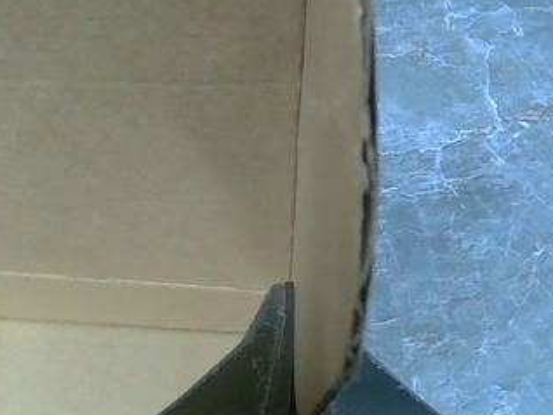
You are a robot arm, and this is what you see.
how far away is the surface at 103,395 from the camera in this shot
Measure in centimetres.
26.5 cm
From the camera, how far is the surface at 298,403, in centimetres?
8.6 cm
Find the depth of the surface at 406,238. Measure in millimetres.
290 mm
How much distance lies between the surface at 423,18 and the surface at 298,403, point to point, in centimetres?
27.3 cm
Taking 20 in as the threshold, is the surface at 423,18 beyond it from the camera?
nope
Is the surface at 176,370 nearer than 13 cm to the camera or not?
nope
